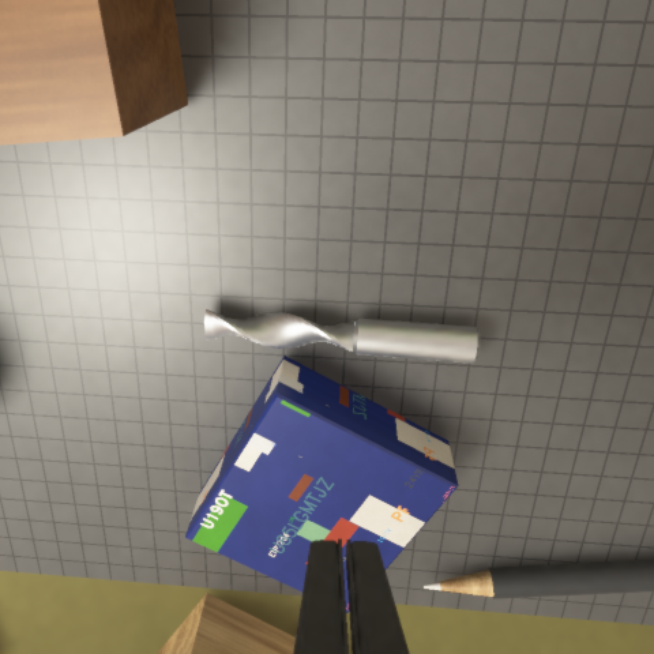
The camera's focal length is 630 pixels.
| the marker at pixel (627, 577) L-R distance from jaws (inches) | right by 4.2 |
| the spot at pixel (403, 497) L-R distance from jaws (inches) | right by 0.9 |
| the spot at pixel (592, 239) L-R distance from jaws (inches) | right by 3.0 |
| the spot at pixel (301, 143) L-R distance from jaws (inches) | left by 0.4 |
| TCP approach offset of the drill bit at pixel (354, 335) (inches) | 3.0 |
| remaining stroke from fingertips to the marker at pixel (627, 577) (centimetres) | 7.1 |
